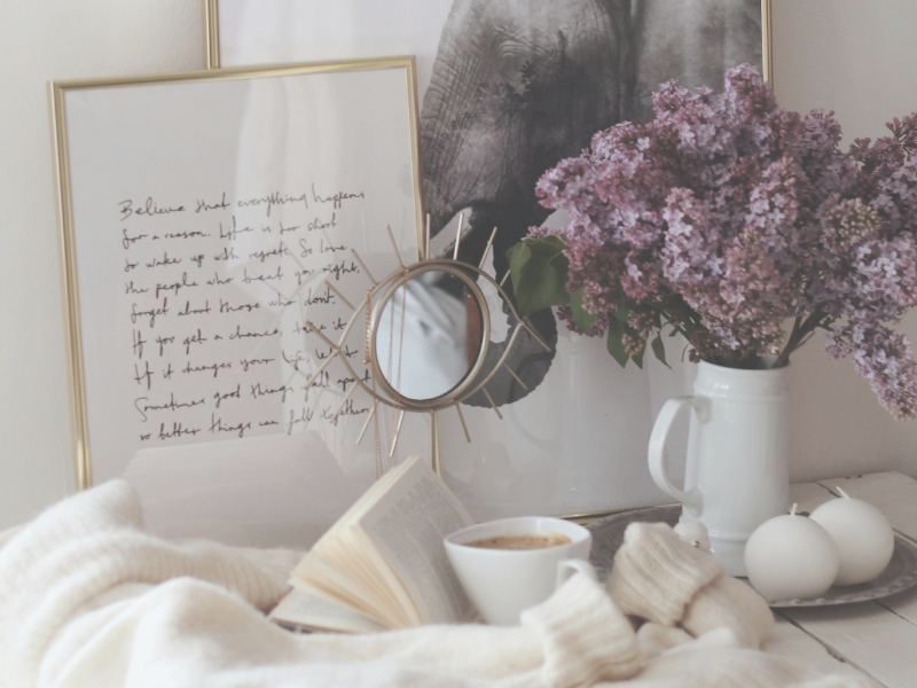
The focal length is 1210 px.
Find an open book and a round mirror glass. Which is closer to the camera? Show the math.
Open book: at (383, 560), depth ≈ 86.3 cm
Round mirror glass: at (429, 335), depth ≈ 106.9 cm
Comparison: 86.3 < 106.9
Closer: open book
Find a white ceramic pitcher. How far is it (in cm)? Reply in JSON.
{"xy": [729, 454], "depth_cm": 103.3}
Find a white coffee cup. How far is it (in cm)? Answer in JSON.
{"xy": [517, 567], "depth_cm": 86.4}
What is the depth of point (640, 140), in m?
0.955
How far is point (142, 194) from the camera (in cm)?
102.9
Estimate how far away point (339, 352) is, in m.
1.058
